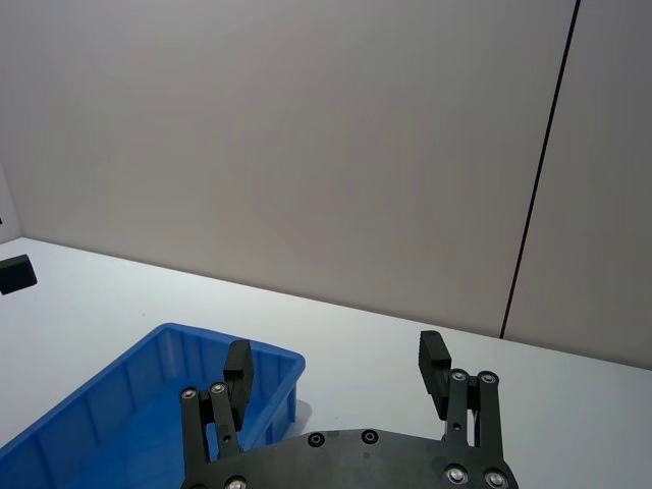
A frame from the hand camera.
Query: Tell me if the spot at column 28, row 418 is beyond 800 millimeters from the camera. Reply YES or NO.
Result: NO
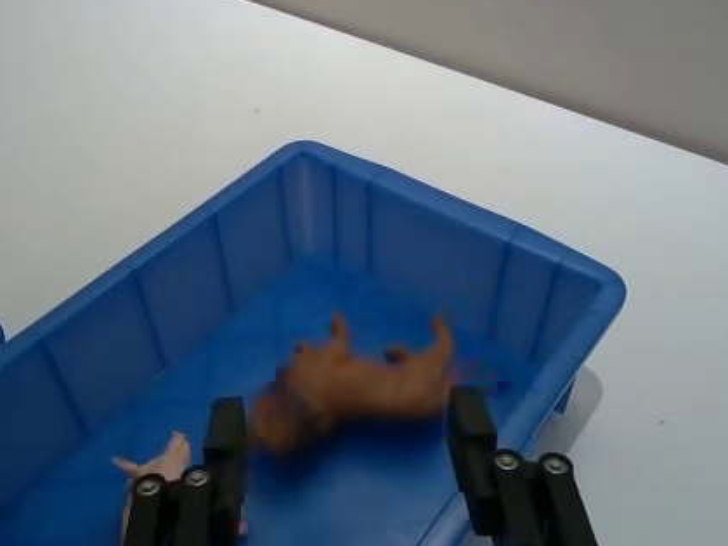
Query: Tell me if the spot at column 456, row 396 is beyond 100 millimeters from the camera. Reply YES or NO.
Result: YES
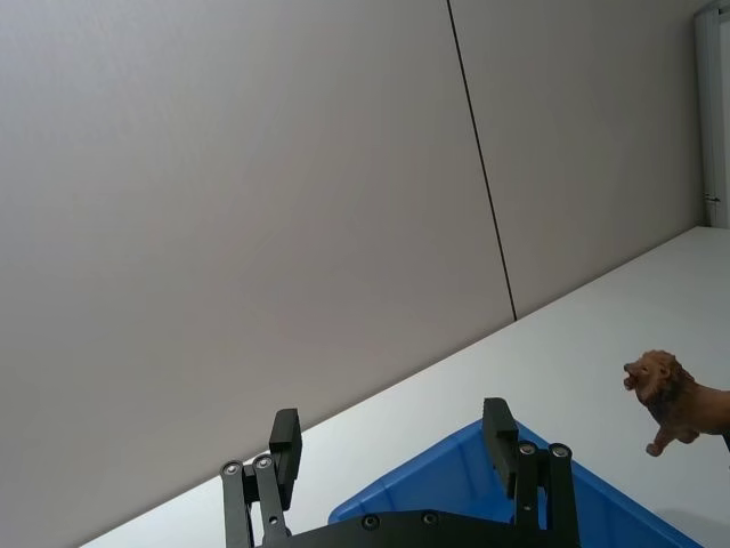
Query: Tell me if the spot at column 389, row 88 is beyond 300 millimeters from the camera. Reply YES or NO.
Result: YES
